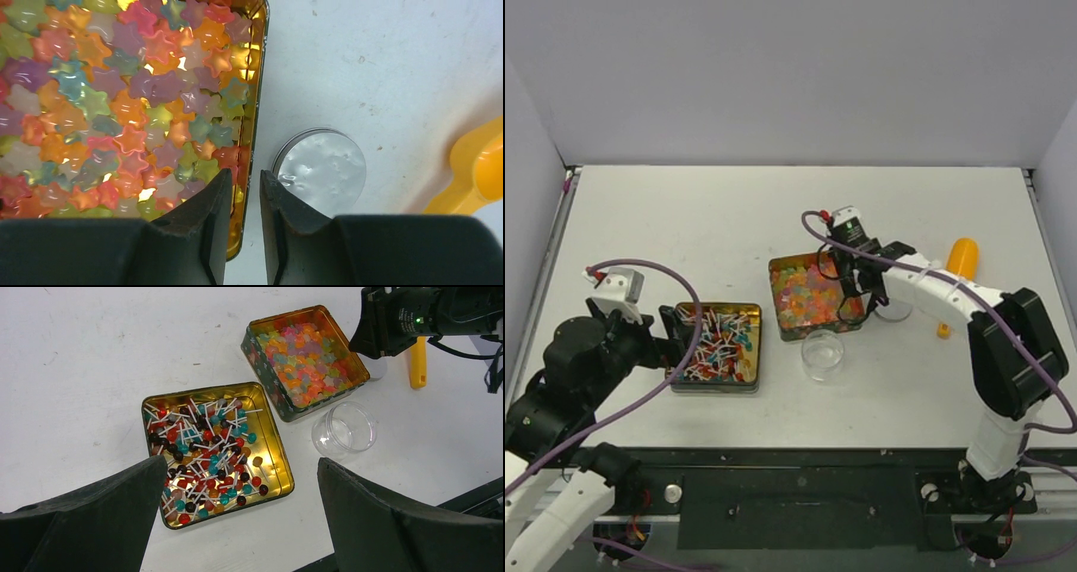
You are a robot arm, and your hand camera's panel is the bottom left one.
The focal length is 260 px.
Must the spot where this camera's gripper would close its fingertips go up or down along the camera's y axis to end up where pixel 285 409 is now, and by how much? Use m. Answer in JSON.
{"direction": "up", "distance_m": 0.055}

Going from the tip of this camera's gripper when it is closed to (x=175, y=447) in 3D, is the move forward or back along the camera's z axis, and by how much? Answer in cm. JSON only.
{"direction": "forward", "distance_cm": 20.8}

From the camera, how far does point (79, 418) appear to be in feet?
1.156

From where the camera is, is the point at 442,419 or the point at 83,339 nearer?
the point at 83,339

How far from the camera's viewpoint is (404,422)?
1.651 feet

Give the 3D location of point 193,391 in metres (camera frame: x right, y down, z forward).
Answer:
(-0.078, -0.058, 0.356)

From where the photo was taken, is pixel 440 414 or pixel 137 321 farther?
pixel 440 414

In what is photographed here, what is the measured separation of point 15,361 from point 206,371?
0.265m

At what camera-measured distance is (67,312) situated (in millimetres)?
398

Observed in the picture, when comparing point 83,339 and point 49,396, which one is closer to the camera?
point 49,396

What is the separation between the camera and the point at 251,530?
0.362 meters

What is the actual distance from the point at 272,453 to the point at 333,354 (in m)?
0.245

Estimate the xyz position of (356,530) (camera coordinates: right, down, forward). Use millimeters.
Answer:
(39, 36, 93)

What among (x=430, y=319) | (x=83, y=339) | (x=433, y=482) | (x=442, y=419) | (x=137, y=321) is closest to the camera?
(x=430, y=319)

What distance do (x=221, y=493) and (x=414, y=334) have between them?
325 millimetres

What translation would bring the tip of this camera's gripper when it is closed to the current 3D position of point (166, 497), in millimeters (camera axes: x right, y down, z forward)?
(-103, 67, 181)

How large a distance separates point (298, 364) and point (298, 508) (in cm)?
24.7

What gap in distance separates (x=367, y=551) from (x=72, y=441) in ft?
1.240

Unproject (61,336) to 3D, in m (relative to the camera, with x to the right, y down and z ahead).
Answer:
(-0.285, -0.144, 0.383)

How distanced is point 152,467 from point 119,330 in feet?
1.228

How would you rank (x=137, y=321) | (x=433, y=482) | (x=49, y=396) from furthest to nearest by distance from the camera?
(x=433, y=482) → (x=137, y=321) → (x=49, y=396)

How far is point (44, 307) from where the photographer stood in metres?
0.391

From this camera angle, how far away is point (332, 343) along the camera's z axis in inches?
19.45

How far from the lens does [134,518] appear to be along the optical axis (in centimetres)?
11.0

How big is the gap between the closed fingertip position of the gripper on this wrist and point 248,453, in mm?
237

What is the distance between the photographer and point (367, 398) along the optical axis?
0.499 m

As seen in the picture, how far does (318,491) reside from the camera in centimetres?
40.8
